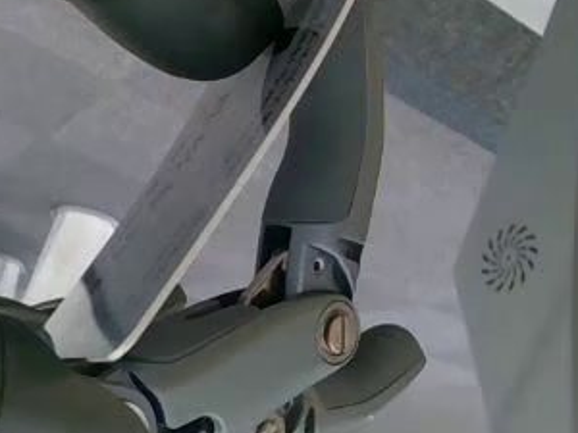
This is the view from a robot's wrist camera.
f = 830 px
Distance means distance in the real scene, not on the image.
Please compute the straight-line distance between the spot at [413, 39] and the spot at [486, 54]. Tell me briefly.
Somewhere around 0.14 m.

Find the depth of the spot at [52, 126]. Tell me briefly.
2.23 m or so.

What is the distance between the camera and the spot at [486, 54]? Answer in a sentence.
The camera is 1.57 m from the spot at [486, 54].

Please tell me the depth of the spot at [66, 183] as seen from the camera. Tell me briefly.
Estimated at 2.62 m.

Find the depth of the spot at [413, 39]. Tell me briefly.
1.56 m, roughly.

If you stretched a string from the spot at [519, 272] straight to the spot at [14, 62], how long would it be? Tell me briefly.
About 1.36 m apart.

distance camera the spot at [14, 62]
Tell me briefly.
Roughly 1.94 m.

